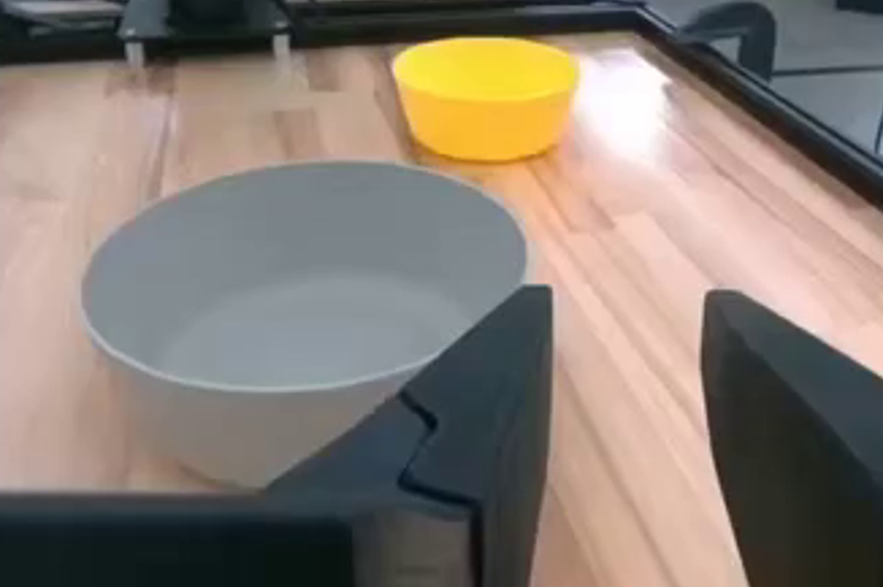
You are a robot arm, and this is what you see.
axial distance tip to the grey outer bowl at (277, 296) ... 242 mm
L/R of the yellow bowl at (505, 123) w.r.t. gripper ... left
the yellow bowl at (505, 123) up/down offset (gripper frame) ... 103 mm down
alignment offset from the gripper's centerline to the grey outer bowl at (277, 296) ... 135 mm to the left / 130 mm down
